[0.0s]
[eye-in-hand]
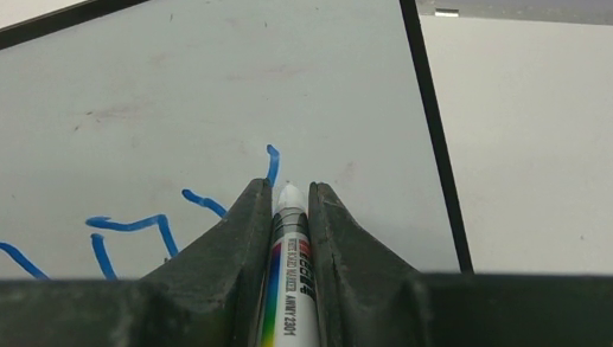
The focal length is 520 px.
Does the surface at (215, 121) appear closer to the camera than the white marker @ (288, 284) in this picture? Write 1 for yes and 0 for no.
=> 0
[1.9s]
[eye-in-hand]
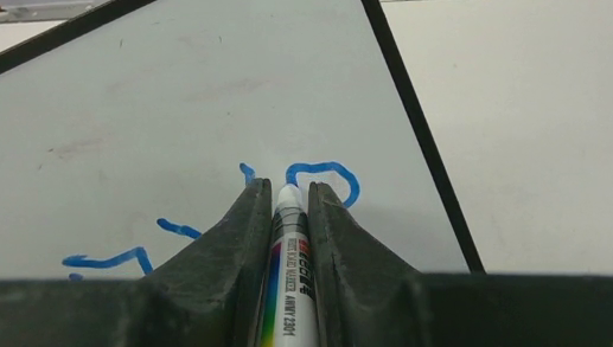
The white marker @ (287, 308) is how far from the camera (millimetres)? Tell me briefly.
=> Looks like 90 millimeters.
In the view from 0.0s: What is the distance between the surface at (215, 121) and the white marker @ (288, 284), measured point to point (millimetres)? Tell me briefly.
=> 90 millimeters
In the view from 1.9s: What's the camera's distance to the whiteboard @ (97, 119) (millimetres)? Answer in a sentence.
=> It's about 155 millimeters away.
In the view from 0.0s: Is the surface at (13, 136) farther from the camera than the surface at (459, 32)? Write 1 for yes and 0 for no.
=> 0
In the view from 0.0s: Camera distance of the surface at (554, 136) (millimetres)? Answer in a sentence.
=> Its depth is about 434 millimeters.
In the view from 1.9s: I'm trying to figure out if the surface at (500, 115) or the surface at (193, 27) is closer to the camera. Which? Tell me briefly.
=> The surface at (193, 27).
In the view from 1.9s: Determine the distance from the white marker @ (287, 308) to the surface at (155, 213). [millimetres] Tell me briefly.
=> 90 millimeters or so.
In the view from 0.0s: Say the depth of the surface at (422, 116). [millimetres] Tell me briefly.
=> Approximately 188 millimeters.
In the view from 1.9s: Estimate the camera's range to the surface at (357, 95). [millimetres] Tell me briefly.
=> Depth: 164 millimeters.
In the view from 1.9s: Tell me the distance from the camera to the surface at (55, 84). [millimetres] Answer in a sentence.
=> It's roughly 150 millimeters from the lens.
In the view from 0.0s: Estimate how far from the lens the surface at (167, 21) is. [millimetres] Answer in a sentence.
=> It's roughly 160 millimeters from the lens.
